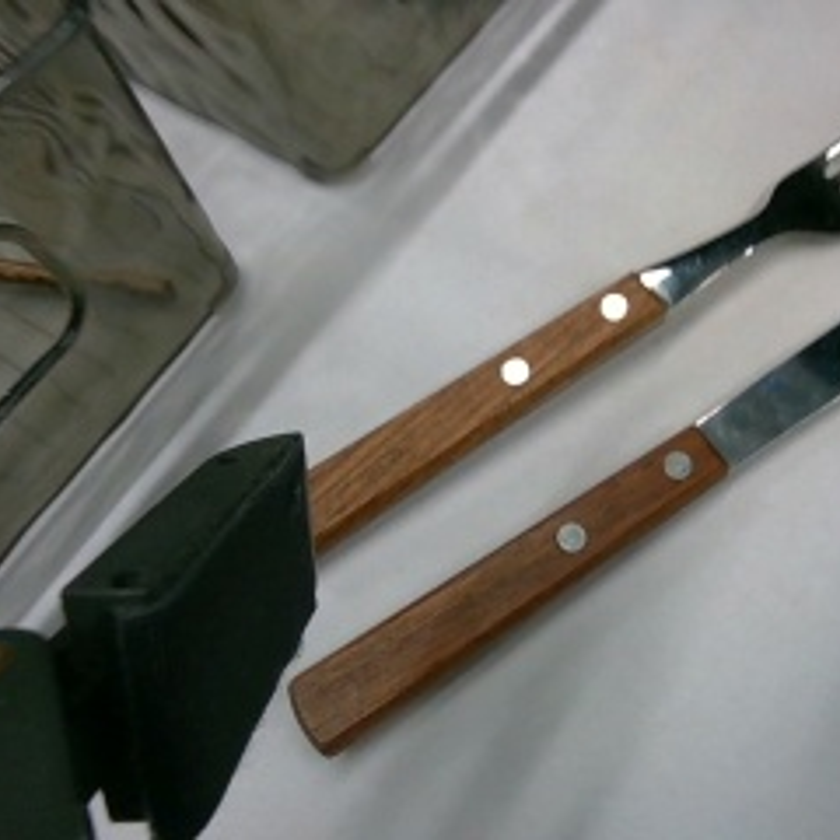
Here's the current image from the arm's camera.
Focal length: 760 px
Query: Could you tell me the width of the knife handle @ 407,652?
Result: 13 mm
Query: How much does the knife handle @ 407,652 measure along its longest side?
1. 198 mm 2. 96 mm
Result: 2
